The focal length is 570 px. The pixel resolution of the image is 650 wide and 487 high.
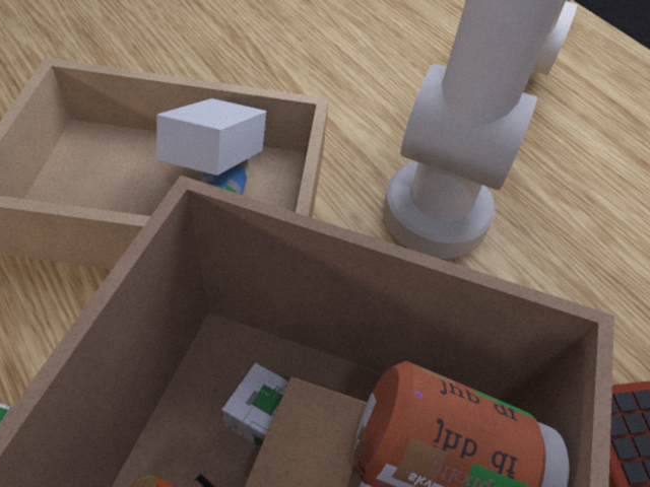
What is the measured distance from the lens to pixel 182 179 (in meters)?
0.392

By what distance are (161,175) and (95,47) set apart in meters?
0.251

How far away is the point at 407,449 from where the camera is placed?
0.961 ft

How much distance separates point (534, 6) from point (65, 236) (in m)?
0.424

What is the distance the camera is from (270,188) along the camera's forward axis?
2.021 feet

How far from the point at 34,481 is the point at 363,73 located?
603 millimetres

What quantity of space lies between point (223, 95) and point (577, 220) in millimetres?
412

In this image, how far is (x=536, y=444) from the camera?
30.8 cm

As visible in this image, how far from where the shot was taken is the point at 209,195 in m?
0.385

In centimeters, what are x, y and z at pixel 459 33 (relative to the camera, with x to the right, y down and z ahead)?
(10.4, -16.1, 43.1)

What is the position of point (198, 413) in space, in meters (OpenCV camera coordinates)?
(-0.102, 0.138, 0.464)

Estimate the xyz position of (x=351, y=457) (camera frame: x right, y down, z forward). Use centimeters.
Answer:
(1.7, 13.4, 35.4)

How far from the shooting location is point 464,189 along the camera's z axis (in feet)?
1.728

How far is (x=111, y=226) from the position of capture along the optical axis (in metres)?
0.489

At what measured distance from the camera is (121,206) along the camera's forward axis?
58.6 centimetres

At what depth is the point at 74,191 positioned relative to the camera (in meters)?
0.593

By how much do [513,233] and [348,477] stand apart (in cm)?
35.5

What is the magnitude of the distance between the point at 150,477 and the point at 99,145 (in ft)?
1.480
